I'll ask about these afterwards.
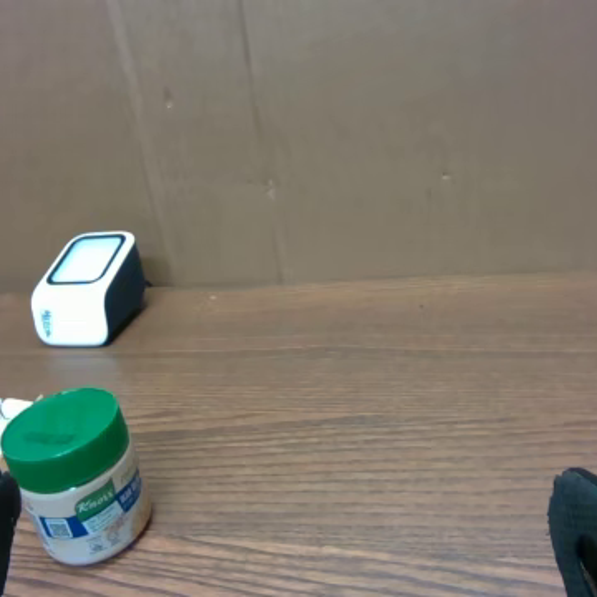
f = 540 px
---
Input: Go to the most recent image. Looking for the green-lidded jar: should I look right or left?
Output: Left
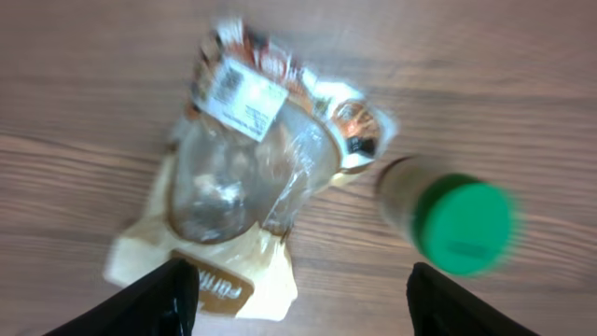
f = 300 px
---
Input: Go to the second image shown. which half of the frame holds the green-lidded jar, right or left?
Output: Right
